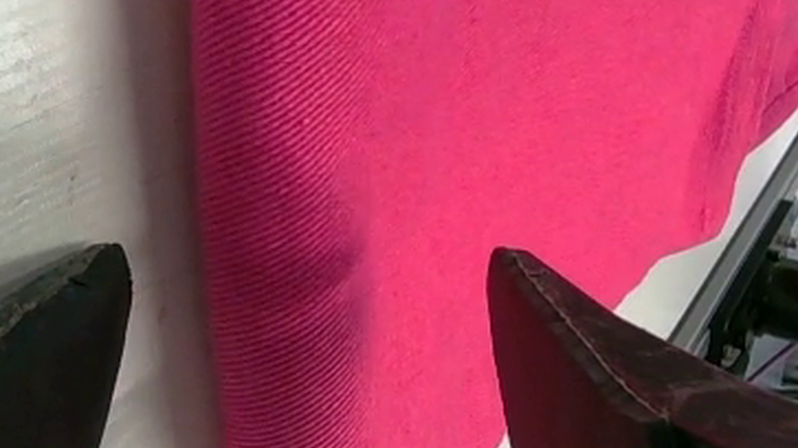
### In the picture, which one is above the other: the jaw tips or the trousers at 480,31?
the trousers at 480,31

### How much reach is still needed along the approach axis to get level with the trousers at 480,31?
71 millimetres

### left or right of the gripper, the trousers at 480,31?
right

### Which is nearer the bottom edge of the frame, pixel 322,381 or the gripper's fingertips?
pixel 322,381

